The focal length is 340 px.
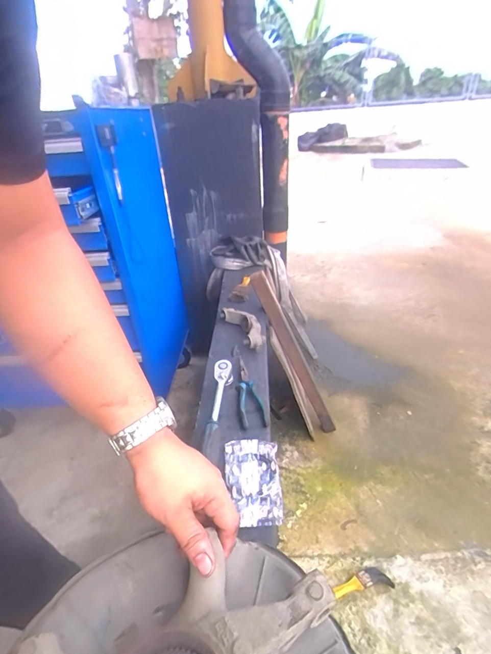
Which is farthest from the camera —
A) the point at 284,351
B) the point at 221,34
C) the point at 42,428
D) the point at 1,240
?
the point at 42,428

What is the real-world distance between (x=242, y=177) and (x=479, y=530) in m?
1.273

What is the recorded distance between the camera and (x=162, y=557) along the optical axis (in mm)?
354

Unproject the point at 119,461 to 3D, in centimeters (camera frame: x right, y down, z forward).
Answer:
(-40.3, 43.0, 109.1)

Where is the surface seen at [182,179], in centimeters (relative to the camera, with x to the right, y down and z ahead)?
(-22.2, -52.1, 120.3)

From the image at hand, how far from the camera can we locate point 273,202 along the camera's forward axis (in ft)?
4.496

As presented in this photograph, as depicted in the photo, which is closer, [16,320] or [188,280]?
[16,320]

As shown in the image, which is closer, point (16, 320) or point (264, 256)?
point (16, 320)

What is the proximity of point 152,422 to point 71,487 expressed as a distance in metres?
0.931

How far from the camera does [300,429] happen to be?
3.831 feet

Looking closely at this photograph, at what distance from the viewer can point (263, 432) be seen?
1.942 ft

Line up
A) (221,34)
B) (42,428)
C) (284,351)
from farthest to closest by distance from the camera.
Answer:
(42,428) > (221,34) > (284,351)

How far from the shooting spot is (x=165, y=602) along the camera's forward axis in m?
0.326

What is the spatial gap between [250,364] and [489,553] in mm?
802

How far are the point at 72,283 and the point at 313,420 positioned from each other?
1.012 metres

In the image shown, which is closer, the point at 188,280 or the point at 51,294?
the point at 51,294

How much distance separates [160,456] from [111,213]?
0.627m

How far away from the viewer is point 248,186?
119.8 centimetres

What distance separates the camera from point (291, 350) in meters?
1.041

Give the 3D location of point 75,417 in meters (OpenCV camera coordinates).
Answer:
(-0.641, 0.340, 1.288)

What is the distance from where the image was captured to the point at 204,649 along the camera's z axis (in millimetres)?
266

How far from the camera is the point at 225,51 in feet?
3.749

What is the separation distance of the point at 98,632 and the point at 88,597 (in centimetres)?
3.1
